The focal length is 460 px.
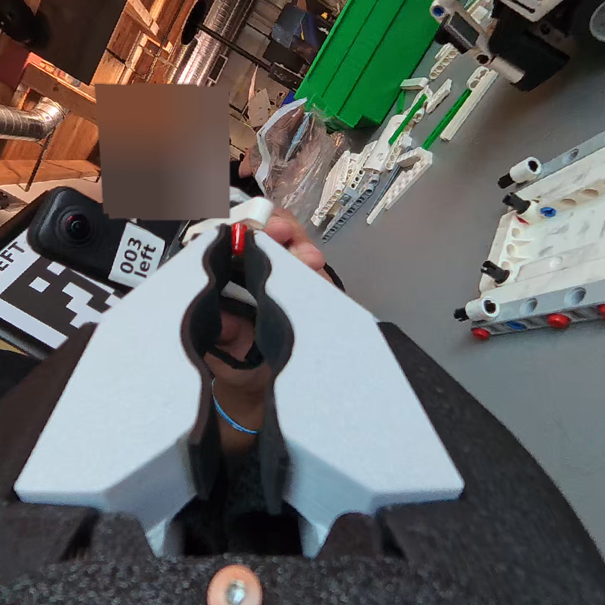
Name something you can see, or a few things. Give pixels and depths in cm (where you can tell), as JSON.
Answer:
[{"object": "white beam", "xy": [241, 211]}, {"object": "green bin", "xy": [388, 14], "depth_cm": 49.2}]

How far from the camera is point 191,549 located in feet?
0.92

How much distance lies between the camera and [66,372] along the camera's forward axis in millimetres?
79

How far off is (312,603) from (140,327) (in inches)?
2.33

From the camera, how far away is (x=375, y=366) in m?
0.09

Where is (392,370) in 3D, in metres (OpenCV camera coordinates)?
(0.016, 0.012, 0.087)

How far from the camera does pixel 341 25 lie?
1.601 feet

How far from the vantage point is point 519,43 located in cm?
20.9

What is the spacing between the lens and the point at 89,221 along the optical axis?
263mm

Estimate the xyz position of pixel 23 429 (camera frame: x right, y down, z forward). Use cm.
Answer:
(-4.5, 2.0, 6.8)

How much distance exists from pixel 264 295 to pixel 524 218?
0.433 feet

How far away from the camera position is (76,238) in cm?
25.9

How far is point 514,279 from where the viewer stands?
0.578 ft
